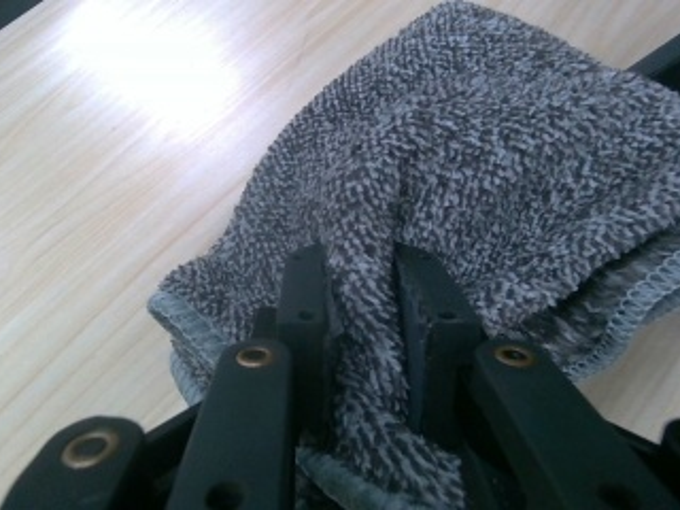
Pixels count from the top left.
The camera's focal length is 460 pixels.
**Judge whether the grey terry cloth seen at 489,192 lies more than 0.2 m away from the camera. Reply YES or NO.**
NO

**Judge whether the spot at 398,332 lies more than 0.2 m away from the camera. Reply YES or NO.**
NO

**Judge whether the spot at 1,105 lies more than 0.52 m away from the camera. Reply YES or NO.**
NO

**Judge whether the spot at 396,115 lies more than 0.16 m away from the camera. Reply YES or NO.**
NO

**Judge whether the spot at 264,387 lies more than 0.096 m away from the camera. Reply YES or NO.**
NO

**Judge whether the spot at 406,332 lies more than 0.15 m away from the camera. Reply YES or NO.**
NO

